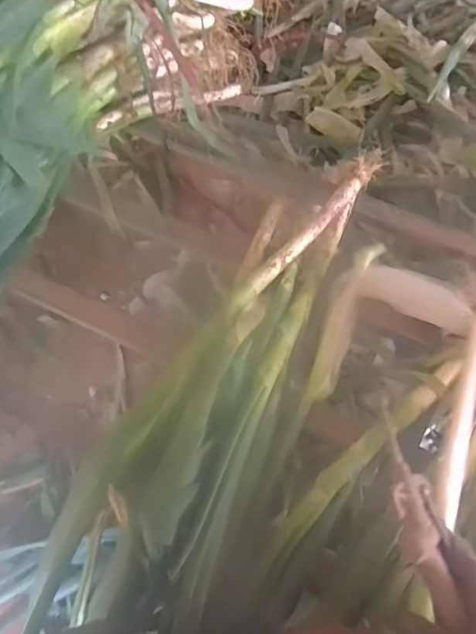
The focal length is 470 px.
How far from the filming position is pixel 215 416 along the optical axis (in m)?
0.499

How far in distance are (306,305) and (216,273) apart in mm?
439

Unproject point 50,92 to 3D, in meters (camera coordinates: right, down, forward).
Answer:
(-0.227, -0.269, 0.620)

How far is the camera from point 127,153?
1166 millimetres

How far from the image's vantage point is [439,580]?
12.58 inches

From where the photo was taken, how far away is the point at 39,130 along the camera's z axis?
0.620 meters

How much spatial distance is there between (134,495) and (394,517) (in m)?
0.252

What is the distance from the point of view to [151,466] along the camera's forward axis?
1.533 feet

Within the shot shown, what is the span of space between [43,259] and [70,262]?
0.057m

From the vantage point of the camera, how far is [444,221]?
2.888ft

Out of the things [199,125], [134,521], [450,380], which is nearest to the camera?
[134,521]

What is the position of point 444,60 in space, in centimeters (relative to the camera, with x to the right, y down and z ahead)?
(46.1, -56.3, 107.2)

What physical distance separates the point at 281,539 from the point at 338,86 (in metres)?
1.050

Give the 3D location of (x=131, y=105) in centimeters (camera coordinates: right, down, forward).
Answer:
(-16.0, -32.0, 76.8)

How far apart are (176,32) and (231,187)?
40.8 cm

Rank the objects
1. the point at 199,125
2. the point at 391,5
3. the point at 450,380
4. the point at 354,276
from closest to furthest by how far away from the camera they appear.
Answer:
1. the point at 450,380
2. the point at 354,276
3. the point at 199,125
4. the point at 391,5

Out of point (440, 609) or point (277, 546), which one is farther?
point (277, 546)

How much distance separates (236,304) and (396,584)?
1.137 ft

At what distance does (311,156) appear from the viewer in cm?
107.9

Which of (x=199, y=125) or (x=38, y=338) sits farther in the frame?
(x=38, y=338)

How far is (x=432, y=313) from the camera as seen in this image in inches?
23.26

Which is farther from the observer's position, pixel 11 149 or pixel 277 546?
pixel 11 149

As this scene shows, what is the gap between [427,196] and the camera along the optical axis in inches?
35.66
